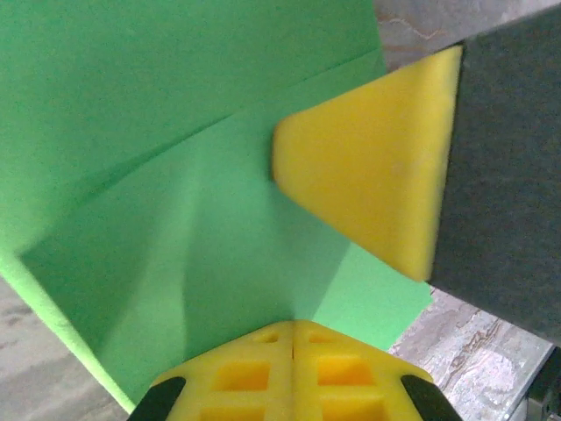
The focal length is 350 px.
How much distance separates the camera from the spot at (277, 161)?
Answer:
Roughly 7.6 centimeters
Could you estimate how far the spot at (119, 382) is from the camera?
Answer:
Roughly 6.7 centimeters
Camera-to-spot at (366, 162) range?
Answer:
Roughly 5.7 centimeters
